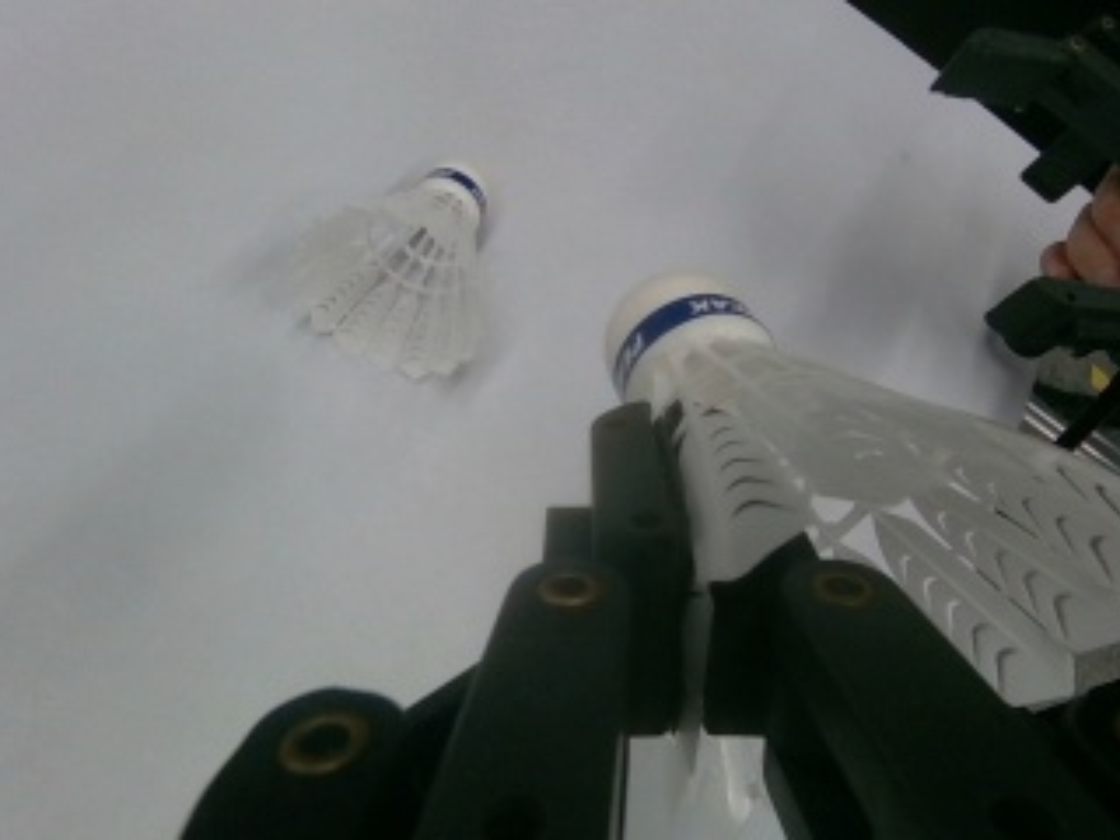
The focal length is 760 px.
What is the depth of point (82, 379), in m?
0.229
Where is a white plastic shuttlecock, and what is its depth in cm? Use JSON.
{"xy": [390, 253], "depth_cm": 27.6}
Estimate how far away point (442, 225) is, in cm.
27.1
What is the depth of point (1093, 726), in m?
0.058
